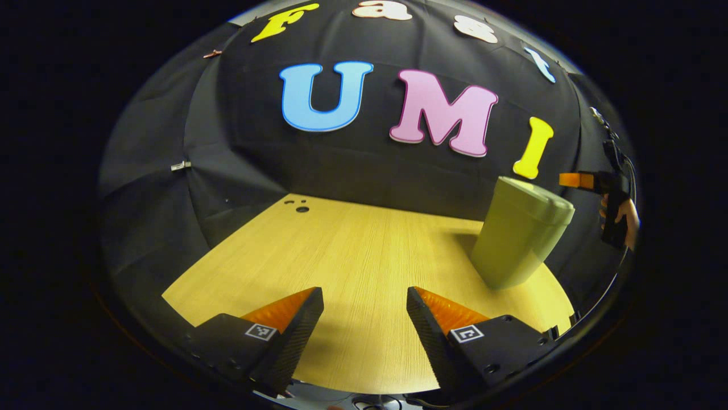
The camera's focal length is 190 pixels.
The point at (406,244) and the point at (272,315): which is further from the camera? point at (406,244)
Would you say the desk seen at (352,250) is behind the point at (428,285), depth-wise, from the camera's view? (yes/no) yes
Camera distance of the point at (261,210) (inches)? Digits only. 30.3
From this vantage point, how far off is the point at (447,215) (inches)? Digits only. 28.6
